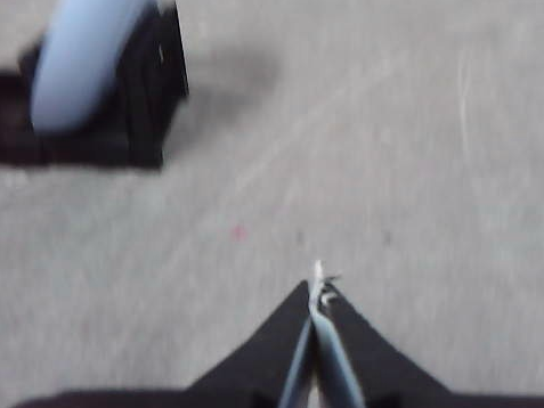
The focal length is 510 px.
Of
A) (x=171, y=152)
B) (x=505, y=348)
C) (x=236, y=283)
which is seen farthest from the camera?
(x=171, y=152)

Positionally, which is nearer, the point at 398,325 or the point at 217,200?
the point at 398,325

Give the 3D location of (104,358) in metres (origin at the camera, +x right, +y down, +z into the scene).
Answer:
(-0.076, 0.071, 0.246)

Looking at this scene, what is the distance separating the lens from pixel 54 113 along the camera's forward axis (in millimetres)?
313

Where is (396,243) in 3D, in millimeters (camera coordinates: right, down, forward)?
(73, 23, 299)

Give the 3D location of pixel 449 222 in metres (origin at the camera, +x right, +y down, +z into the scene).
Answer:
(0.111, 0.012, 0.312)

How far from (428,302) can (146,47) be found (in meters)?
0.229

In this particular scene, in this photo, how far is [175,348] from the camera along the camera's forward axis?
0.817 feet

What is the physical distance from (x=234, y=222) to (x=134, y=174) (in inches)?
3.45

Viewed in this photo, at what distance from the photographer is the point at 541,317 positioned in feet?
0.830

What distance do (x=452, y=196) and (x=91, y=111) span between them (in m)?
0.236

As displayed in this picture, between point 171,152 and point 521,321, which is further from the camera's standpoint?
point 171,152

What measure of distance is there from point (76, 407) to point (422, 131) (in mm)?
379

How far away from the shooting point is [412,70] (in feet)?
1.614

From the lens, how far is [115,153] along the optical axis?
1.176 ft

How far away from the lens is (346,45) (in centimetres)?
54.3

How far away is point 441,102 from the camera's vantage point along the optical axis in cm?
43.9

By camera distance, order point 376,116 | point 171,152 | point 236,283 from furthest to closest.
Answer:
point 376,116
point 171,152
point 236,283

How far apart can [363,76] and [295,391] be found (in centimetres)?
42.3

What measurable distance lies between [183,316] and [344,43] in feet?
1.258

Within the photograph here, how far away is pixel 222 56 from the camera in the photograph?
52.0 centimetres

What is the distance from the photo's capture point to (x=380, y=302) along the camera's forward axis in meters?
0.266
